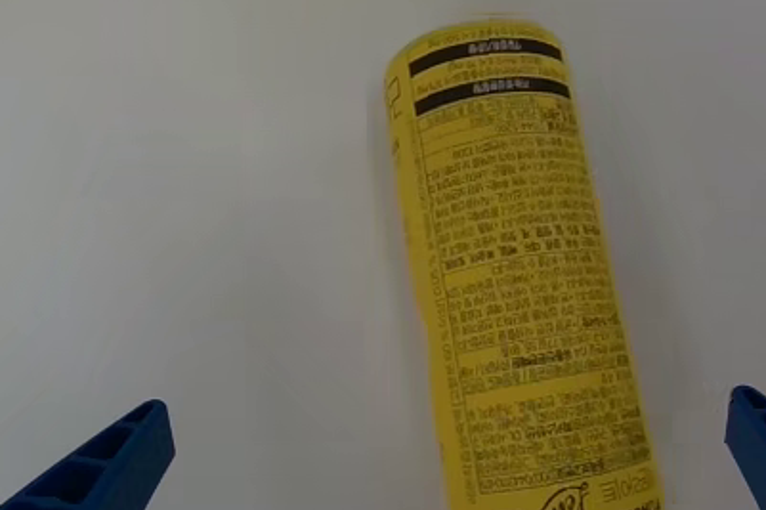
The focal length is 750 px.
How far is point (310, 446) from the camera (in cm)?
26.2
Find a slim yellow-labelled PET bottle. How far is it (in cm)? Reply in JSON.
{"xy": [526, 339], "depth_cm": 20.6}
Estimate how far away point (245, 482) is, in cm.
26.2
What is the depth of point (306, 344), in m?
0.272
